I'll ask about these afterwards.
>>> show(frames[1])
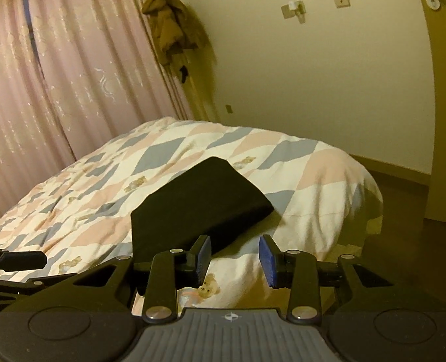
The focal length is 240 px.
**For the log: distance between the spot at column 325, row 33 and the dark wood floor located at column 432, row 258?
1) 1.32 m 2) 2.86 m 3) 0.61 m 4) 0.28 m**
1

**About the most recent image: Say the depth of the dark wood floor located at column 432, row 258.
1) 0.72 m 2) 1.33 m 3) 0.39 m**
1

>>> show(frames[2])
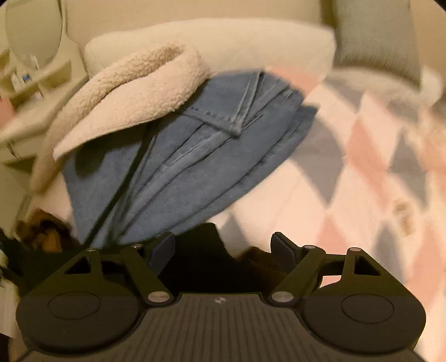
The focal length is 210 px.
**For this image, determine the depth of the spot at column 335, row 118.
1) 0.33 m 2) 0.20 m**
1

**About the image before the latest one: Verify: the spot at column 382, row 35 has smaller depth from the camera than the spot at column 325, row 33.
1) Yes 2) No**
1

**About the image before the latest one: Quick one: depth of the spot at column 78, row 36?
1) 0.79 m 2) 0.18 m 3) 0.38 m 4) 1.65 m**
4

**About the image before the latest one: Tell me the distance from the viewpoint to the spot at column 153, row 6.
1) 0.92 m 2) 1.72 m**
2

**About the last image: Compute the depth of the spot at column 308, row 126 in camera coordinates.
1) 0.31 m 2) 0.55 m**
1

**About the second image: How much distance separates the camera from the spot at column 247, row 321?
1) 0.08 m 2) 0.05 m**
2

